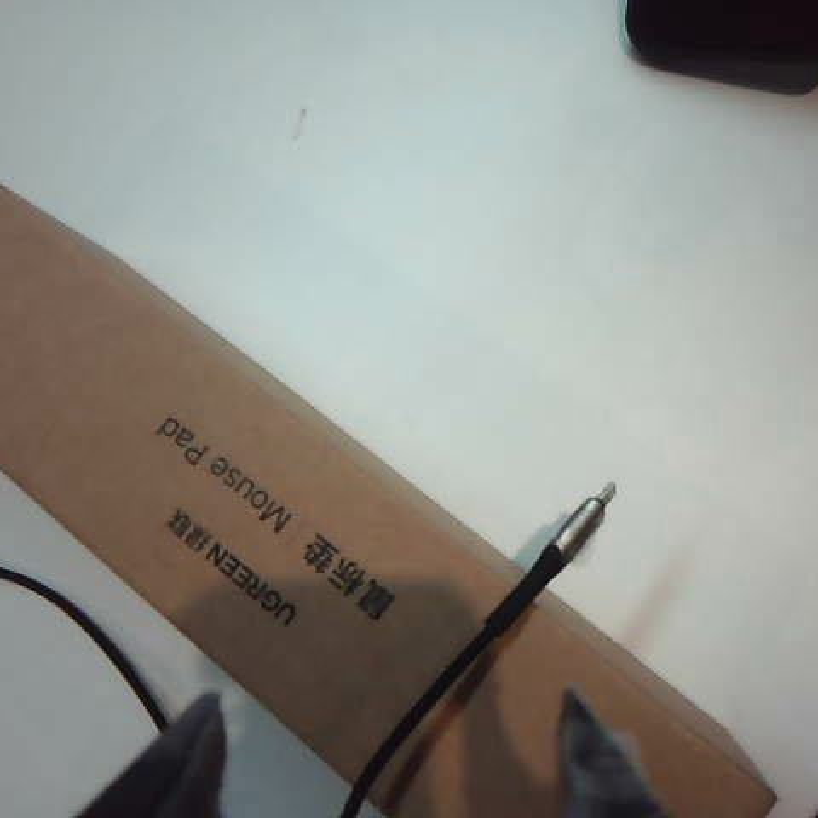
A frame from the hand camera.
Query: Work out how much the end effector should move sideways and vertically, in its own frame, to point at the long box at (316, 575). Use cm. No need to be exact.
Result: Left: 3cm / down: 6cm
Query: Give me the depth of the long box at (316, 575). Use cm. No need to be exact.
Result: 21cm
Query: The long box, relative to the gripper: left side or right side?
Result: Left
